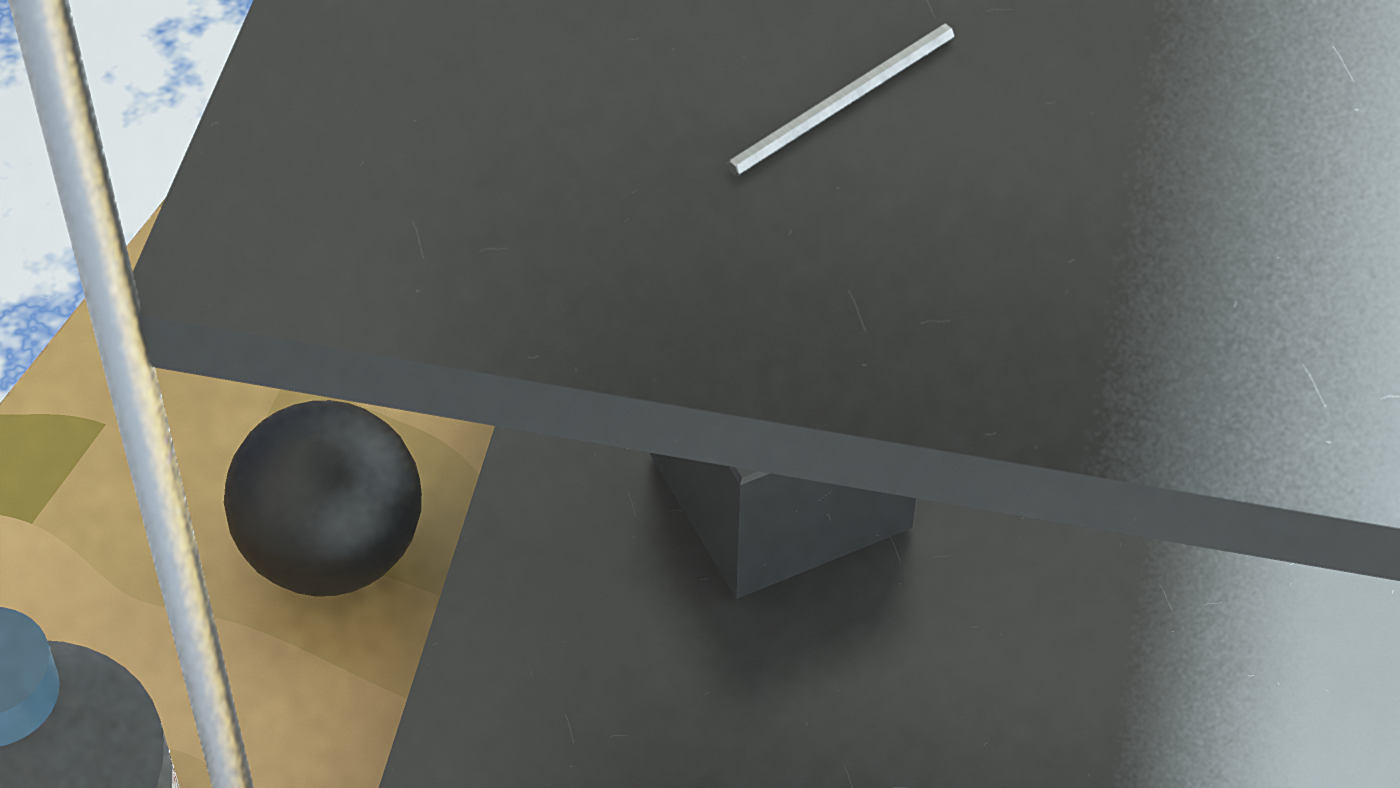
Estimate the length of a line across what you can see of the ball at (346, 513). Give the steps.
Actual size ≈ 5.5 cm
Opposite edges: (242, 444), (404, 552)
Apparent size = √((404 - 242)² + (552 - 444)²) = 195 px
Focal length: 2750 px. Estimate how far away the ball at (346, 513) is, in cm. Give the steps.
Depth = focal length × actual size / apparent size = 2750 × 5.5 / 195 = 77.6 cm
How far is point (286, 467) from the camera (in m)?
0.771
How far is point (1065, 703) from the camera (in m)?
0.772
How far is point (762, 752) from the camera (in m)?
0.761
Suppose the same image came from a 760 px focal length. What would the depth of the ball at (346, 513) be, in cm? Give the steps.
Depth = focal length × actual size / apparent size = 760 × 5.5 / 195 = 21.4 cm
